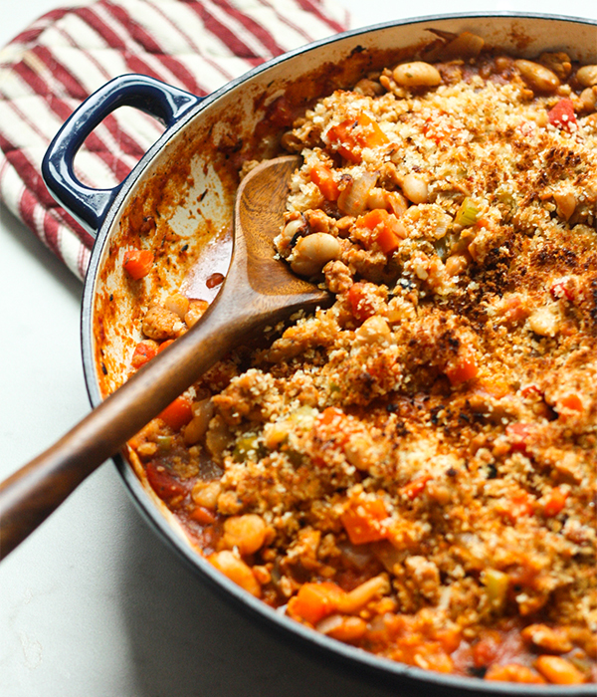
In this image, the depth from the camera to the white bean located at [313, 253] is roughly 38 cm.
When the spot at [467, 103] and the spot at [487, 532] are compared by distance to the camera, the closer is the spot at [487, 532].
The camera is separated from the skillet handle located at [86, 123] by 39 cm.
